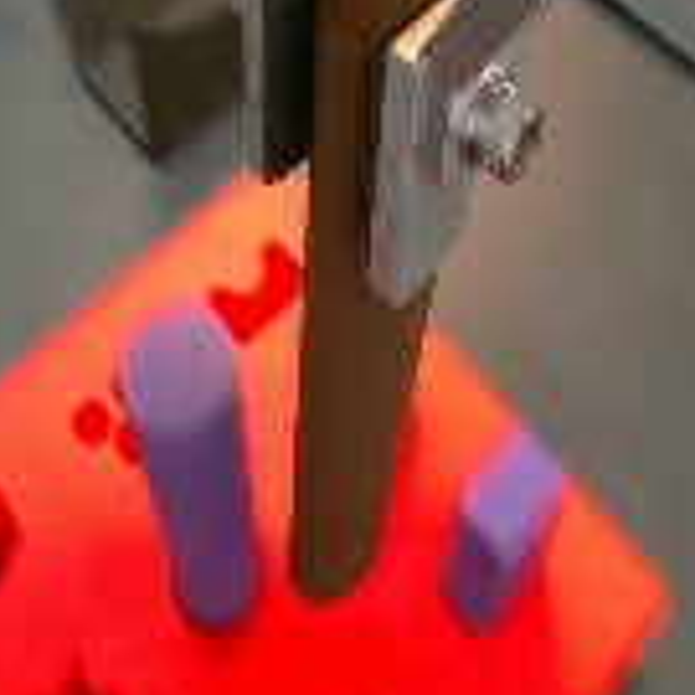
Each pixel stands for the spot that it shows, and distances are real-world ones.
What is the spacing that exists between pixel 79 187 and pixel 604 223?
296 millimetres

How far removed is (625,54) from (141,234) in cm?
31.2

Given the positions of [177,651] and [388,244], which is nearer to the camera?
[388,244]

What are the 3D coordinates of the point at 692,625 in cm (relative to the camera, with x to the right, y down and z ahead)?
(14.6, 8.9, 34.8)

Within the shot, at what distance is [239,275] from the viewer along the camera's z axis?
364 mm

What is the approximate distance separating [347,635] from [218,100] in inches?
10.77

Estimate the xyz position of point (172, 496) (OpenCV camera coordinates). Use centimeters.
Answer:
(-5.1, 3.3, 23.3)

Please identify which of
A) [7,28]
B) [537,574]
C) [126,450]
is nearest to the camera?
[537,574]

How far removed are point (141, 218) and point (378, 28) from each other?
34.5 centimetres

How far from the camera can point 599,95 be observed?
500mm

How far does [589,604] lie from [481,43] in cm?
22.7

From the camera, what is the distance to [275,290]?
0.371 metres

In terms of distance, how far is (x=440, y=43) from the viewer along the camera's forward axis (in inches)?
4.36

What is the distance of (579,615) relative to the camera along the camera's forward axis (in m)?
0.297

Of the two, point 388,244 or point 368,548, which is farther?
point 368,548

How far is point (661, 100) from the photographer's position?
49.8cm

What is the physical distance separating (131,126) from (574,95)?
0.267m

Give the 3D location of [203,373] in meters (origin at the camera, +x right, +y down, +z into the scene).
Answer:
(-0.039, 0.005, 0.218)

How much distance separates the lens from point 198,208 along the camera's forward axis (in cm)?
45.0

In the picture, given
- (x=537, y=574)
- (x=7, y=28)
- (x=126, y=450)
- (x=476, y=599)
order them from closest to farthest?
1. (x=476, y=599)
2. (x=537, y=574)
3. (x=126, y=450)
4. (x=7, y=28)

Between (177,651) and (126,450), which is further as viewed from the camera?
(126,450)

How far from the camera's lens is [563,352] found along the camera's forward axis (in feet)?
1.353

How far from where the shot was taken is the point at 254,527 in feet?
0.912
